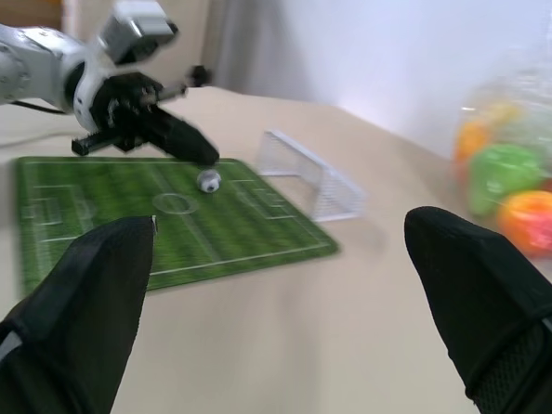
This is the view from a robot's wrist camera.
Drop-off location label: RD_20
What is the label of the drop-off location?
The drop-off location is labeled RD_20.
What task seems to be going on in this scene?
A robot arm seems to be moving a small ball on a toy soccer field, perhaps to put it in the goal.
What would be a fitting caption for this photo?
A robot arm reaches over a miniature soccer field with a small white goal beside it.
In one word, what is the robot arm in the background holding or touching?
Ball
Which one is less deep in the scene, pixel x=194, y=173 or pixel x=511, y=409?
pixel x=511, y=409
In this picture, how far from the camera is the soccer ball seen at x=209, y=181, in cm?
35.5
